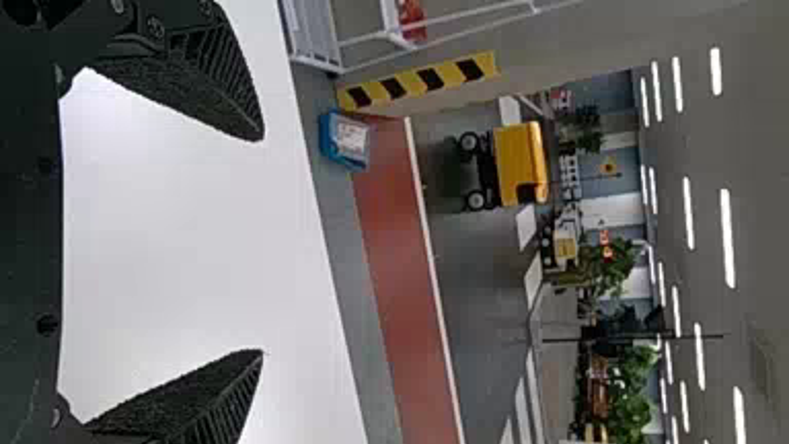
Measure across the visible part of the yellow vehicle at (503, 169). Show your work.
Actual span ≈ 68.1 cm
Endpoints: (499, 128), (508, 204)
Apparent span = √((508 − 499)² + (204 − 128)²) = 77 px
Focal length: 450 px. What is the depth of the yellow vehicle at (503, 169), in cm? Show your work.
Distance = focal length × actual span / apparent span = 450 × 68.1 / 77 = 398.0 cm
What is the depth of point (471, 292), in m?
4.076
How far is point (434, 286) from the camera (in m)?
3.230
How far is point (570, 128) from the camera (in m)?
11.336
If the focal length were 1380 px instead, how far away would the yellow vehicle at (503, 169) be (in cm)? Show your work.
Distance = focal length × actual span / apparent span = 1380 × 68.1 / 77 = 1220.5 cm
